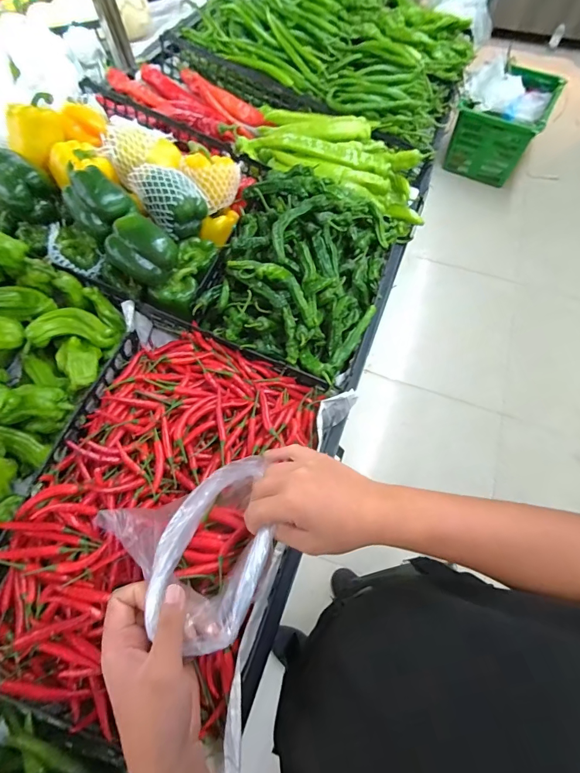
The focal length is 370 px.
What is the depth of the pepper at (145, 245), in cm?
58.3
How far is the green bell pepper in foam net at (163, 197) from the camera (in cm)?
65.3
